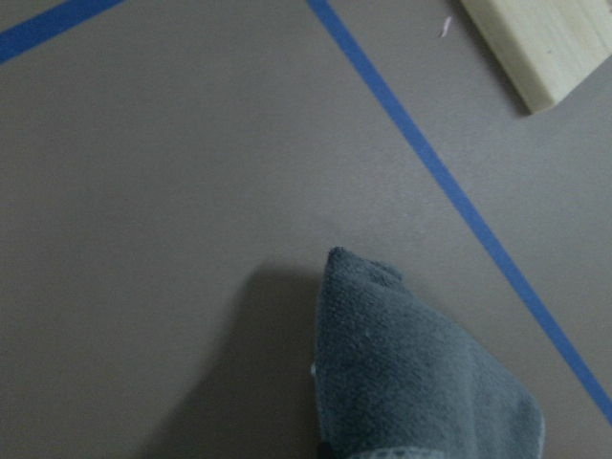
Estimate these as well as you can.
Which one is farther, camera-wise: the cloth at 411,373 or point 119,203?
That's point 119,203.
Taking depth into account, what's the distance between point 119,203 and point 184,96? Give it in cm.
I'd say 5.4cm.
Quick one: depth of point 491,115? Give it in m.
Somewhere near 0.254m.
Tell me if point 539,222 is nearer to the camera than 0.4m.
Yes.
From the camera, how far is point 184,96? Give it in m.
Around 0.193m.
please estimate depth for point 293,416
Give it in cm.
It's about 19.6cm away.
